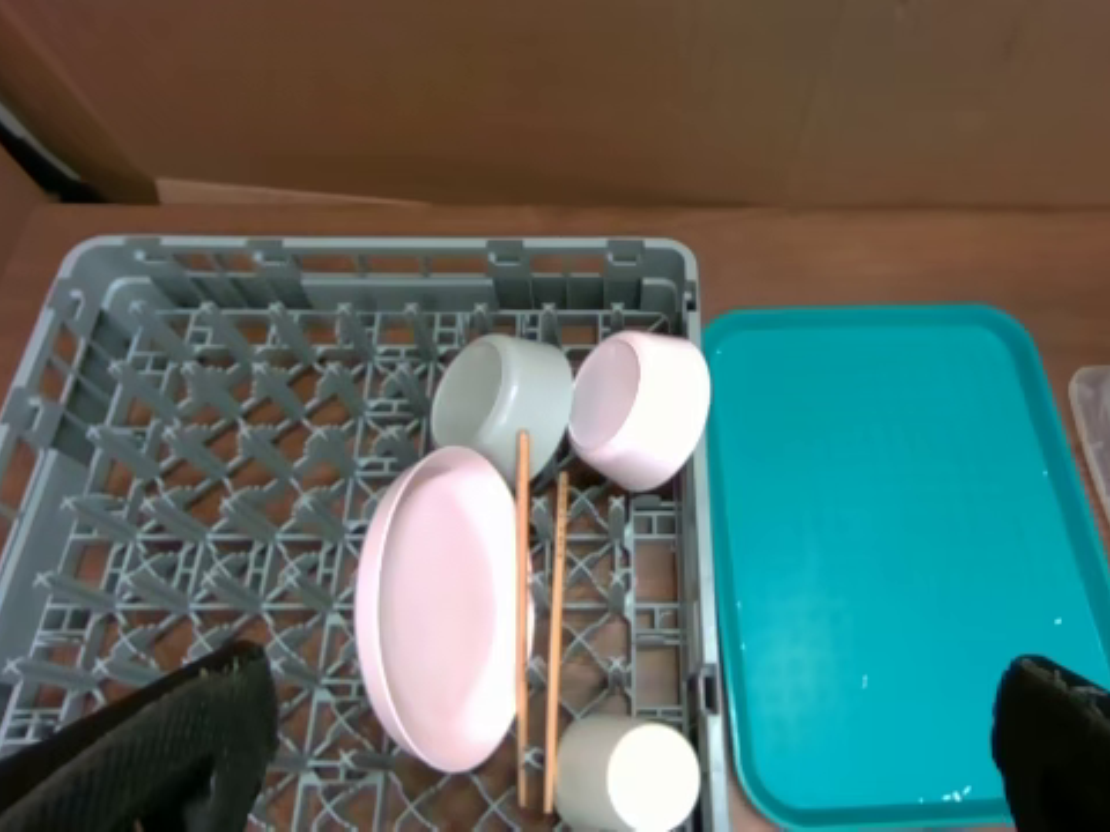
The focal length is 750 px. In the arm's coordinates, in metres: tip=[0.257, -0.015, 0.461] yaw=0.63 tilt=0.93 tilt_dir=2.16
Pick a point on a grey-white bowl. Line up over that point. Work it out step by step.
Grey-white bowl: at (505, 394)
Where the gripper would land: (600, 776)
Gap right in the image ~ -0.070 m
Gap up in the image ~ 0.230 m
Image right, in the arm's axes = (cos(yaw), sin(yaw)) = (cos(0.63), sin(0.63)) = (0.808, 0.589)
Image up, in the arm's axes = (-sin(yaw), cos(yaw)) = (-0.589, 0.808)
Move = gap right * image right + gap up * image up = -0.070 * (0.808, 0.589) + 0.230 * (-0.589, 0.808) = (-0.192, 0.145) m
Target = tip + move = (0.257, -0.015) + (-0.192, 0.145) = (0.065, 0.130) m
Distance to move = sqrt((-0.192)**2 + 0.145**2) = 0.241 m
Already lined up (within 0.02 m)? 0.241 >= 0.02, so no
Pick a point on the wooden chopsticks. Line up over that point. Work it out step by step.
Wooden chopsticks: at (556, 613)
Where the gripper would land: (600, 776)
Gap right in the image ~ -0.033 m
Gap up in the image ~ 0.106 m
Image right, in the arm's axes = (cos(yaw), sin(yaw)) = (cos(0.63), sin(0.63)) = (0.808, 0.589)
Image up, in the arm's axes = (-sin(yaw), cos(yaw)) = (-0.589, 0.808)
Move = gap right * image right + gap up * image up = -0.033 * (0.808, 0.589) + 0.106 * (-0.589, 0.808) = (-0.089, 0.066) m
Target = tip + move = (0.257, -0.015) + (-0.089, 0.066) = (0.168, 0.051) m
Distance to move = sqrt((-0.089)**2 + 0.066**2) = 0.111 m
Already lined up (within 0.02 m)? 0.111 >= 0.02, so no
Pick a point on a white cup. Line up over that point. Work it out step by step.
White cup: at (630, 777)
Where the gripper would land: (600, 776)
Gap right in the image ~ 0.016 m
Gap up in the image ~ 0.000 m
Image right, in the arm's axes = (cos(yaw), sin(yaw)) = (cos(0.63), sin(0.63)) = (0.808, 0.589)
Image up, in the arm's axes = (-sin(yaw), cos(yaw)) = (-0.589, 0.808)
Move = gap right * image right + gap up * image up = 0.016 * (0.808, 0.589) + 0.000 * (-0.589, 0.808) = (0.013, 0.009) m
Target = tip + move = (0.257, -0.015) + (0.013, 0.009) = (0.270, -0.006) m
Distance to move = sqrt(0.013**2 + 0.009**2) = 0.016 m
Already lined up (within 0.02 m)? 0.016 < 0.02, so yes
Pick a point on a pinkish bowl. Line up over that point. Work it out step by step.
Pinkish bowl: at (641, 407)
Where the gripper would land: (600, 776)
Gap right in the image ~ 0.021 m
Gap up in the image ~ 0.220 m
Image right, in the arm's axes = (cos(yaw), sin(yaw)) = (cos(0.63), sin(0.63)) = (0.808, 0.589)
Image up, in the arm's axes = (-sin(yaw), cos(yaw)) = (-0.589, 0.808)
Move = gap right * image right + gap up * image up = 0.021 * (0.808, 0.589) + 0.220 * (-0.589, 0.808) = (-0.113, 0.190) m
Target = tip + move = (0.257, -0.015) + (-0.113, 0.190) = (0.144, 0.175) m
Distance to move = sqrt((-0.113)**2 + 0.190**2) = 0.221 m
Already lined up (within 0.02 m)? 0.221 >= 0.02, so no
